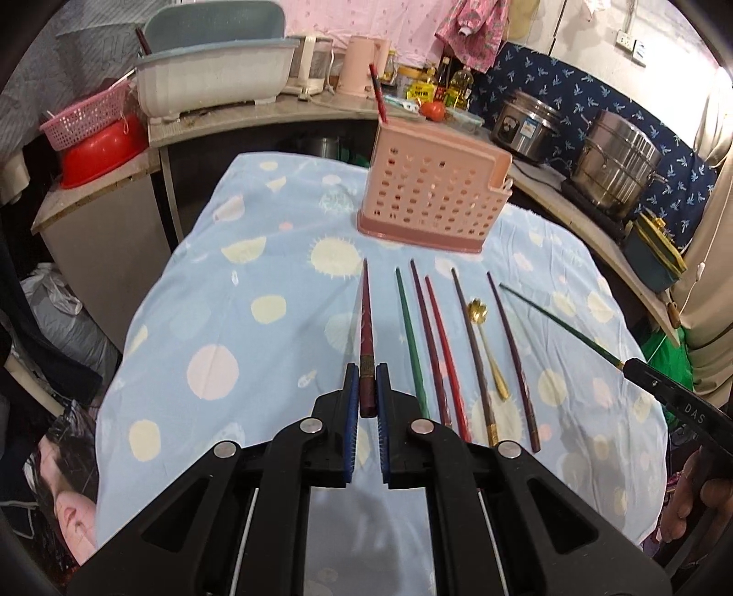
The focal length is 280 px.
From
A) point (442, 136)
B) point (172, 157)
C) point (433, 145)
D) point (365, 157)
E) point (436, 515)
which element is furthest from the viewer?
point (365, 157)

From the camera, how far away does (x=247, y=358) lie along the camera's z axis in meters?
0.216

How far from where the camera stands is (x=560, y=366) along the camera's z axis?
0.923 feet

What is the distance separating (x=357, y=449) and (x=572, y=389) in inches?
10.40

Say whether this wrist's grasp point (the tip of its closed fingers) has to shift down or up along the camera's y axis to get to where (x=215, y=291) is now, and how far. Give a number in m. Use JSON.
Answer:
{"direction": "up", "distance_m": 0.041}

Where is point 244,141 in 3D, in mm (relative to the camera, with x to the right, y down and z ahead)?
(-403, -512, 761)

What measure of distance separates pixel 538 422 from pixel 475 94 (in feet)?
5.056

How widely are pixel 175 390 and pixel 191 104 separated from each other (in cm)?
63.0

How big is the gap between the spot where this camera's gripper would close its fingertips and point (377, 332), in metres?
0.138

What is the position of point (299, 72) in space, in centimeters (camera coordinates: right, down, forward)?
(-20.2, -67.5, 62.7)

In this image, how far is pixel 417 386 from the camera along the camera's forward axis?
0.236 m

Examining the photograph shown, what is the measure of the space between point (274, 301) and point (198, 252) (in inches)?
4.66

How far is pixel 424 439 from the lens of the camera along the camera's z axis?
0.068m

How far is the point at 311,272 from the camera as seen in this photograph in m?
0.295

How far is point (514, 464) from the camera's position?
0.176 feet

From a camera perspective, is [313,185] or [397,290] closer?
[397,290]

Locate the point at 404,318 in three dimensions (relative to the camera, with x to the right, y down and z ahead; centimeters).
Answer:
(3.8, 2.1, 28.5)

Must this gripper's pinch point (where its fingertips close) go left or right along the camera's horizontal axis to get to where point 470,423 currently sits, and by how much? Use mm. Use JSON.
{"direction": "right", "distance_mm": 91}

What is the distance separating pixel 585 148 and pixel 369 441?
1.021 m

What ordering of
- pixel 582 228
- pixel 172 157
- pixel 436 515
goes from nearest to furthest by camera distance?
pixel 436 515 < pixel 172 157 < pixel 582 228

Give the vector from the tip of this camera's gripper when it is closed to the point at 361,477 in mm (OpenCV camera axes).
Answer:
(-4, 96, 45)

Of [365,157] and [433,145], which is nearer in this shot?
[433,145]

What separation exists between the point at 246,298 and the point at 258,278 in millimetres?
28

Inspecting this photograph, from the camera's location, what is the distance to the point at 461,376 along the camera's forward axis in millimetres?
252

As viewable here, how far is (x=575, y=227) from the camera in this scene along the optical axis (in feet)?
1.897

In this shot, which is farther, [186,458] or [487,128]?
[487,128]

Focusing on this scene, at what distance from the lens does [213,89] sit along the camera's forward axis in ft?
1.439
